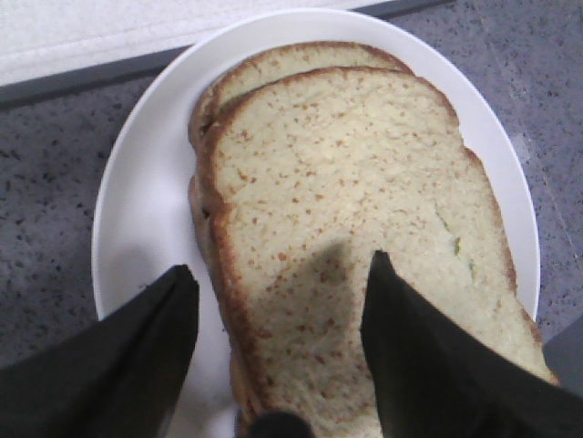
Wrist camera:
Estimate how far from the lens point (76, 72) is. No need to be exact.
approx. 15 cm
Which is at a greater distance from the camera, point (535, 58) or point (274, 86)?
point (535, 58)
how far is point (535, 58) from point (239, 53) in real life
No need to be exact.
approx. 18 cm
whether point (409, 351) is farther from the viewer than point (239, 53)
no
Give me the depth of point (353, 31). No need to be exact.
approx. 18 cm
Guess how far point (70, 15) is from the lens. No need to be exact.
approx. 15 cm
